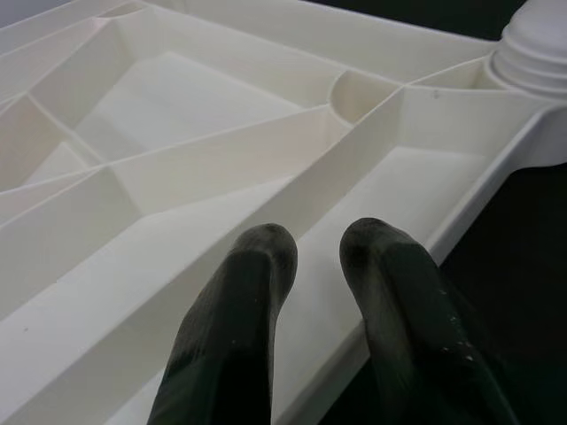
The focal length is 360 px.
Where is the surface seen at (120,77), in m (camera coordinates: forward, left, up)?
(0.270, 0.127, 0.101)

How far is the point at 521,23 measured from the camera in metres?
0.142

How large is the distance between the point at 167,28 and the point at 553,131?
257mm

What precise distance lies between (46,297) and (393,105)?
17.7 cm

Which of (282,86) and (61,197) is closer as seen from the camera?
(61,197)

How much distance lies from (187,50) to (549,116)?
0.234m

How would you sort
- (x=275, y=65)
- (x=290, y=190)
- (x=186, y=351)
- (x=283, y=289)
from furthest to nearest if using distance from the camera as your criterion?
1. (x=275, y=65)
2. (x=290, y=190)
3. (x=283, y=289)
4. (x=186, y=351)

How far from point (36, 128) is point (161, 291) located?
16.7cm

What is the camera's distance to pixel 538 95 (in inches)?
5.45

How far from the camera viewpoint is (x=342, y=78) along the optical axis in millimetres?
181

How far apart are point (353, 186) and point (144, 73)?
0.200 m

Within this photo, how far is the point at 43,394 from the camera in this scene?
10.1 cm

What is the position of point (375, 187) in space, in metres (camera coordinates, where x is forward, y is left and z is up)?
(0.164, -0.040, 0.011)

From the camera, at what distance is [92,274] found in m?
0.159

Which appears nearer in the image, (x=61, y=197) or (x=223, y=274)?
(x=223, y=274)

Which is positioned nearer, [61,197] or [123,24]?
[61,197]

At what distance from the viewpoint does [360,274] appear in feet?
0.283

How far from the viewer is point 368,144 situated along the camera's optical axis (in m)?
0.164

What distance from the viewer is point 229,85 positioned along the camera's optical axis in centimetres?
24.0

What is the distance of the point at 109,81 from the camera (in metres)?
0.263

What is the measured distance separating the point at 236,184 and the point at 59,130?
0.134m

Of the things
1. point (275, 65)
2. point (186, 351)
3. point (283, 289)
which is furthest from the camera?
point (275, 65)

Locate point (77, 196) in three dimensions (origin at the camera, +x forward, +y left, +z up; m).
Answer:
(0.153, 0.091, 0.006)
